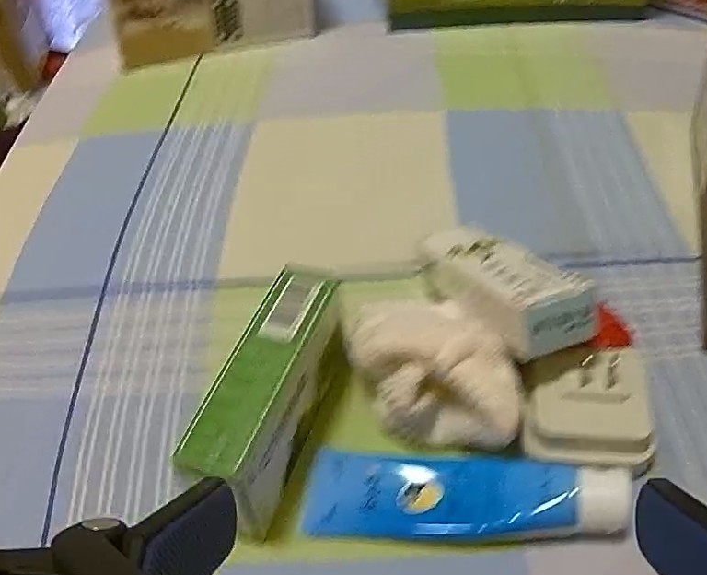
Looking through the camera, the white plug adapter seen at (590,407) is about 29 cm away.
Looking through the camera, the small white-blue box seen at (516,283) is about 30 cm away.
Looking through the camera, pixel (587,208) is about 43 cm away.
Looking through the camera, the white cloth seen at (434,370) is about 29 cm away.
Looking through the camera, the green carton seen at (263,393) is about 27 cm away.
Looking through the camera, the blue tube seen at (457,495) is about 28 cm away.
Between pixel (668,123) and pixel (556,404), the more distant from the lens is pixel (668,123).
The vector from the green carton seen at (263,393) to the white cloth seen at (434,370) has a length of 7 cm.
